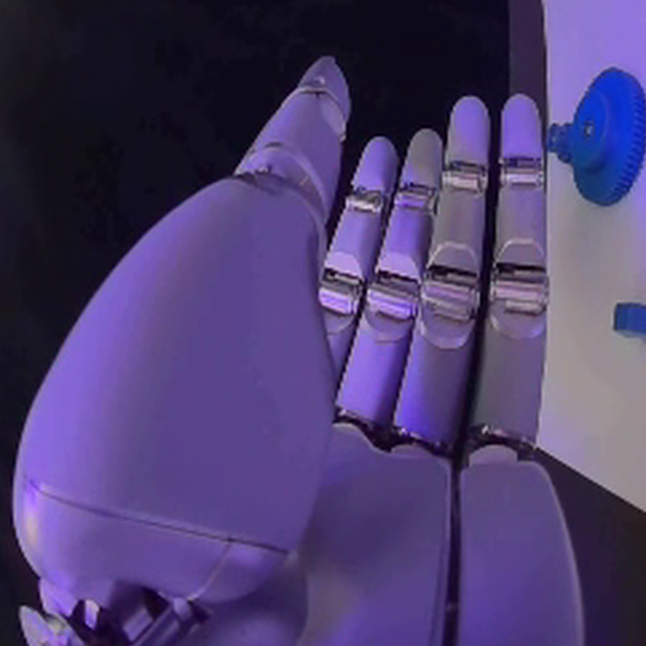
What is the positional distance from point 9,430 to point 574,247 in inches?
35.00

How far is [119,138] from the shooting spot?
21.89 inches

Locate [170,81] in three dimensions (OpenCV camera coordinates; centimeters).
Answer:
(-26.7, -33.7, 55.2)

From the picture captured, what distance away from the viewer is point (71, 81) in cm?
55.2

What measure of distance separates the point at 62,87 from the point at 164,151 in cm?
29.0

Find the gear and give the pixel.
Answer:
[607,135]

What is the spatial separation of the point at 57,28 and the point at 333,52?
2.025 feet

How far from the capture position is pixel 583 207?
20.5 centimetres

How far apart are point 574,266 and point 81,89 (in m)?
0.791

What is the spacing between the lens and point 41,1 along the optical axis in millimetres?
544

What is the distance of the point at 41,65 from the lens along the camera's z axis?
55.1cm

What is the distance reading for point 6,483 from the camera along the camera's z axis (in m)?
0.579

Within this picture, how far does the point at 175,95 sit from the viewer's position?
0.553 meters

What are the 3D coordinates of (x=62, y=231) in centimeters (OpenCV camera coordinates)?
(-47.7, -11.5, 56.2)

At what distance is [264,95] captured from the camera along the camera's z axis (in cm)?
55.1
